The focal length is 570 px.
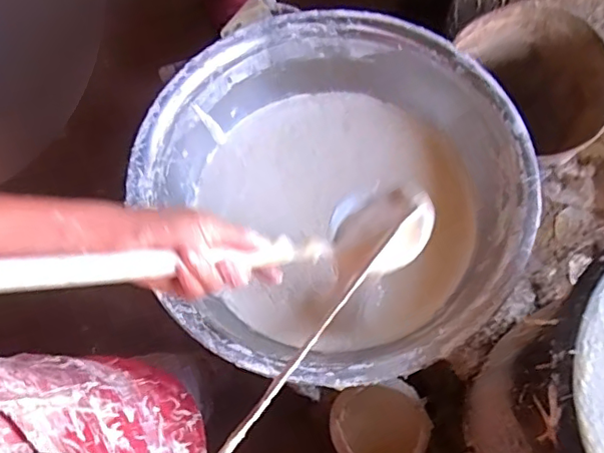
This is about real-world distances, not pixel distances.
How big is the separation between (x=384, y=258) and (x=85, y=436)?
1.048 feet

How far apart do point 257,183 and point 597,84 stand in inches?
26.86

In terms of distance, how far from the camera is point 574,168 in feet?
4.672

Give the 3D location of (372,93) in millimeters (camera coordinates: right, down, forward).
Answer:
(115, -216, 939)

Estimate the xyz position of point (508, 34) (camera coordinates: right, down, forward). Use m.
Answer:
(0.416, -0.385, 1.160)

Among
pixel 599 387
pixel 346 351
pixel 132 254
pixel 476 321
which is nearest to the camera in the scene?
pixel 132 254

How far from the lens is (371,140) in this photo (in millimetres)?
908

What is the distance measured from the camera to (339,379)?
643mm

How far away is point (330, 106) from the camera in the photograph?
943 mm

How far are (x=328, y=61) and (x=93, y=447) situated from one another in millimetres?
661

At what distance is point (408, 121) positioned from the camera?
90.2cm

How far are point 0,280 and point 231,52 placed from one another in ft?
1.915

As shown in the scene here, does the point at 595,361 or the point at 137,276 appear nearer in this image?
the point at 137,276

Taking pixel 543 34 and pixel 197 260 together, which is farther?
pixel 543 34

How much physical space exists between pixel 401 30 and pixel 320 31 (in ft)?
0.401

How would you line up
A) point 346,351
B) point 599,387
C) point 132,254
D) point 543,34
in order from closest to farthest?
point 132,254 → point 599,387 → point 346,351 → point 543,34

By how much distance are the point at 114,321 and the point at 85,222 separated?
0.865 m

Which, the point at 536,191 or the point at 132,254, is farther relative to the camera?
the point at 536,191

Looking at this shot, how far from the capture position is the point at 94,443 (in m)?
0.507

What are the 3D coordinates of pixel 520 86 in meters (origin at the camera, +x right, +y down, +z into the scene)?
(0.485, -0.309, 1.271)

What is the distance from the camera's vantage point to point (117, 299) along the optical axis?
120.8 cm

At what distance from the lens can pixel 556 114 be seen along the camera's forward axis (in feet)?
4.023

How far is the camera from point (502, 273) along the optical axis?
69.1cm
